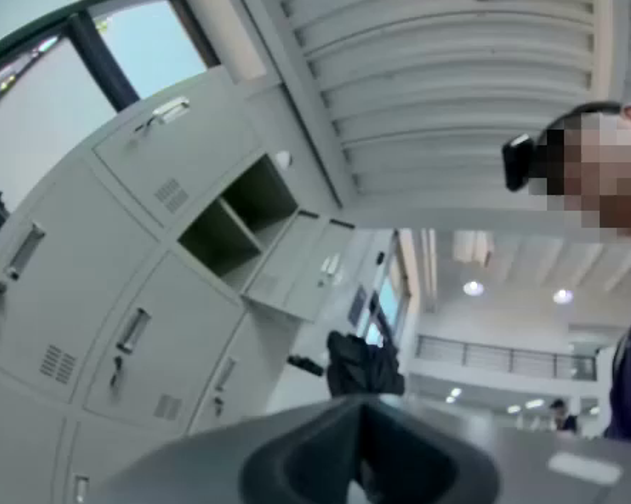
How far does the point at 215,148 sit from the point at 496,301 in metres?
6.759

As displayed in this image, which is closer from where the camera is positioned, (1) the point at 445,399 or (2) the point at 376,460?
(2) the point at 376,460

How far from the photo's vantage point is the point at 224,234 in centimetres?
81.8

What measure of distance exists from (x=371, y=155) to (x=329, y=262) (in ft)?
4.511

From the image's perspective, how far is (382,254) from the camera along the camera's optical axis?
3.114 meters

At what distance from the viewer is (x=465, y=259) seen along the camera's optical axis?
4.652m

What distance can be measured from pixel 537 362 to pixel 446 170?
20.845 ft

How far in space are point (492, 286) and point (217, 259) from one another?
6415mm

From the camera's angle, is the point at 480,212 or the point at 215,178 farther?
the point at 480,212

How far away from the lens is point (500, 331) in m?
4.228

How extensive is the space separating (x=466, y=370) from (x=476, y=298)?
216.6 centimetres

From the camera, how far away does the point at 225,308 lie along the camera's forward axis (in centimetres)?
61.7

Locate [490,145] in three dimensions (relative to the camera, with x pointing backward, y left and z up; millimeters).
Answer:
(-1160, -1168, 810)

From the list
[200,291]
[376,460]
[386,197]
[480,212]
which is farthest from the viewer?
[386,197]

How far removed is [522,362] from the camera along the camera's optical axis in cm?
365.0

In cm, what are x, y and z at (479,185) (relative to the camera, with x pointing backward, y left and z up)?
(-141.1, -126.9, 58.8)

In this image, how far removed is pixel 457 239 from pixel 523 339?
10.852 ft

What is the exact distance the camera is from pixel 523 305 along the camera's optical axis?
401.3cm

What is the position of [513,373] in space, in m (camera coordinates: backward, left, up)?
(-3.632, -5.247, -3.150)

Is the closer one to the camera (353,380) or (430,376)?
(353,380)

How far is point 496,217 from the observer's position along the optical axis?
128.1 centimetres

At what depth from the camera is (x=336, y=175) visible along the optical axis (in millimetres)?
1830

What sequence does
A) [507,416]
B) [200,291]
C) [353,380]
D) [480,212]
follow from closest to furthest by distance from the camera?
[353,380]
[200,291]
[480,212]
[507,416]
